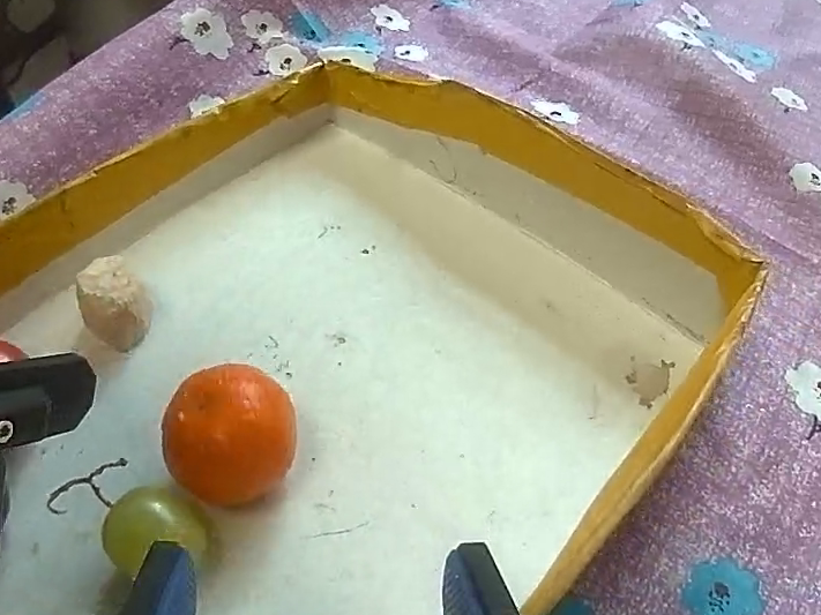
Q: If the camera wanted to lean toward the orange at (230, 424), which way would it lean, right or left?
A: Left.
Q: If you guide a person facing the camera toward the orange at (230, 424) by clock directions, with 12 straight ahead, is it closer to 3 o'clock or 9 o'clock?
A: 3 o'clock.
